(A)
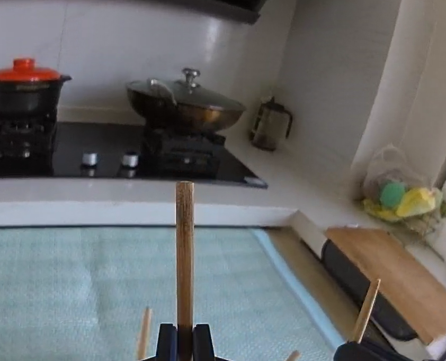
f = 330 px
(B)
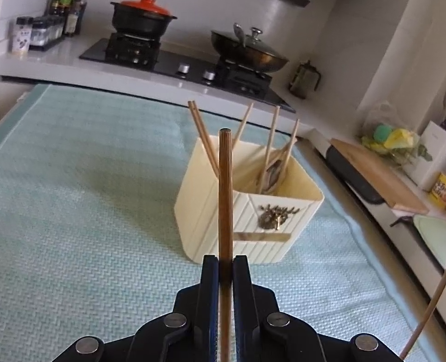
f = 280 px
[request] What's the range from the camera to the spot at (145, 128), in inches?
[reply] About 24.5 inches.
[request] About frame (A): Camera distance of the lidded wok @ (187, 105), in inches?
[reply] 28.7 inches, roughly.
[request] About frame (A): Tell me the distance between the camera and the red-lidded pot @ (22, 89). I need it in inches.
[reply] Around 24.2 inches.
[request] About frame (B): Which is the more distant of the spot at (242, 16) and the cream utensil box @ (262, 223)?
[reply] That's the spot at (242, 16).
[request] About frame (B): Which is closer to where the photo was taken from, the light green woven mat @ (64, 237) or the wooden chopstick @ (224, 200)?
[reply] Looks like the wooden chopstick.
